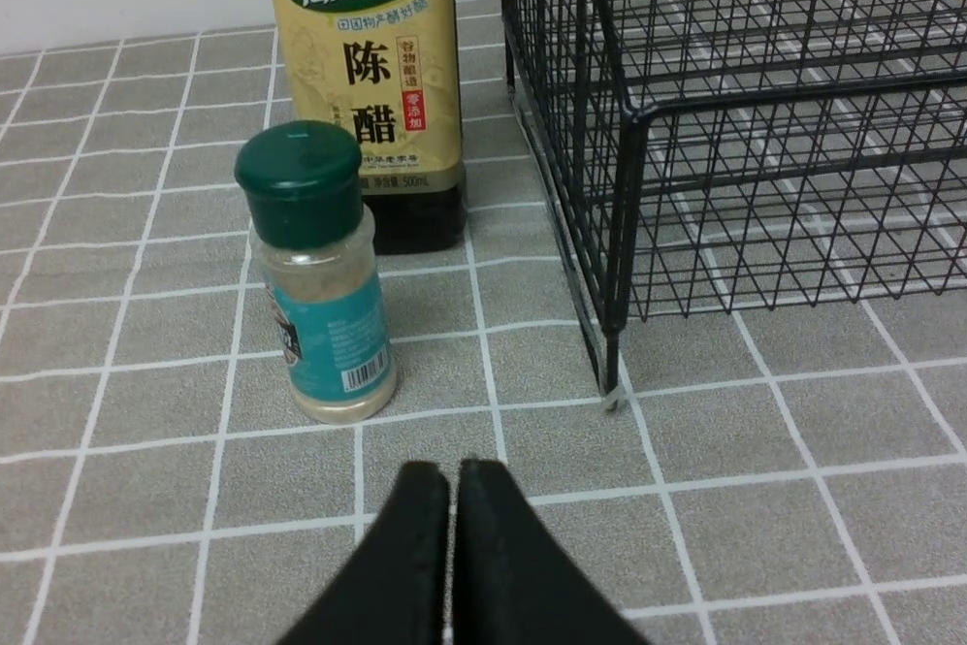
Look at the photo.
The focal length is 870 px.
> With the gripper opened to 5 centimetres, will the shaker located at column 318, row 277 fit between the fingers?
Yes
